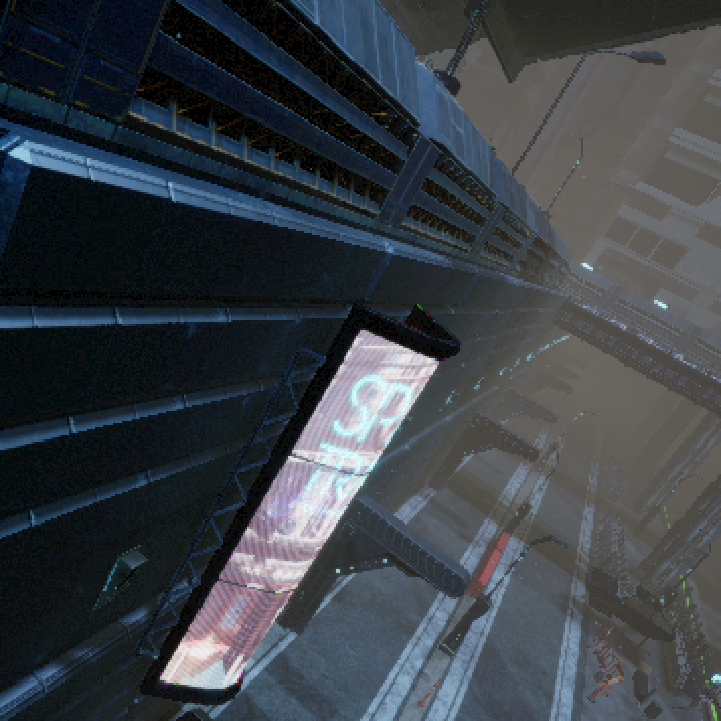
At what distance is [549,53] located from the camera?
65.7ft

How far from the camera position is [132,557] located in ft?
23.7

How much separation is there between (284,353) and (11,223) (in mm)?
4384

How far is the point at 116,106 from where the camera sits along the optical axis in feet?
12.7

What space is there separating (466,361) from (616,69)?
6167 centimetres

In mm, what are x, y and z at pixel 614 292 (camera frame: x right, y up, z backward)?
(18640, 4955, -53380)

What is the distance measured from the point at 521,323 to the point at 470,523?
40.6 feet

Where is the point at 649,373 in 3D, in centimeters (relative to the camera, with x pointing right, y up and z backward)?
(1565, -88, -3945)

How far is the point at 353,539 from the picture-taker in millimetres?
18347

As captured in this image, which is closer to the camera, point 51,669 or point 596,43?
point 51,669

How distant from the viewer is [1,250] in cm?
314

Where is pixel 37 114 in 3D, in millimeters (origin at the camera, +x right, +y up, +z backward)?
(-1791, 1359, -3396)

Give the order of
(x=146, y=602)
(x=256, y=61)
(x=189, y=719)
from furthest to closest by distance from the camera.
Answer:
(x=189, y=719) → (x=146, y=602) → (x=256, y=61)

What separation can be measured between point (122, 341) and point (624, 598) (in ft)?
103

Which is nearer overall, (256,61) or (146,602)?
(256,61)

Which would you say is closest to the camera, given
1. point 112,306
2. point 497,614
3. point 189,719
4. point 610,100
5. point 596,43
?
point 112,306

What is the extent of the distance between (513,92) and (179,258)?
64544 mm

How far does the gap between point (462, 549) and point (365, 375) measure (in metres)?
22.8

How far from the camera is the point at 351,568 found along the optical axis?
1861 cm

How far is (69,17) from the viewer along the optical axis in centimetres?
328

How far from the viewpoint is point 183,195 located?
427 centimetres

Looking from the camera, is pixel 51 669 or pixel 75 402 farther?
pixel 51 669

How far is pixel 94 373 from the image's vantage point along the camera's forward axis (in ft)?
14.4
